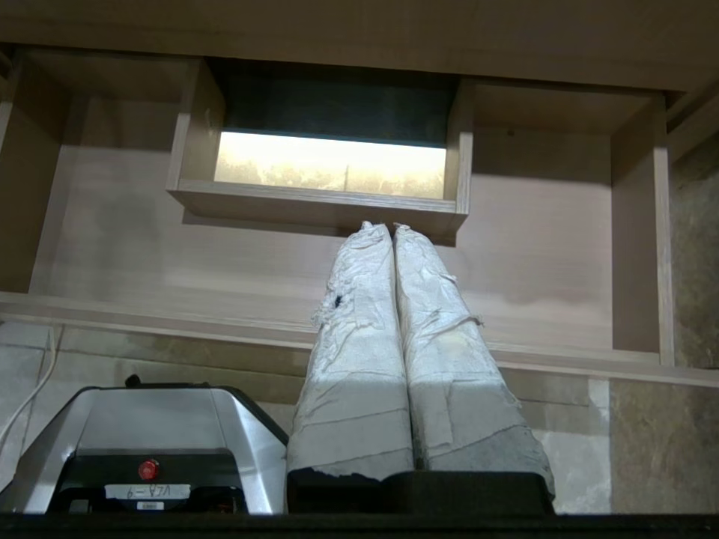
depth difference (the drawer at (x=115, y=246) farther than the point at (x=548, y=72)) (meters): 0.140
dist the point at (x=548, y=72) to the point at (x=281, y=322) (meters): 0.502
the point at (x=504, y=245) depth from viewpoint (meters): 0.761
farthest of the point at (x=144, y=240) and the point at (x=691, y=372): point at (x=144, y=240)
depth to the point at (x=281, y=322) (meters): 0.737
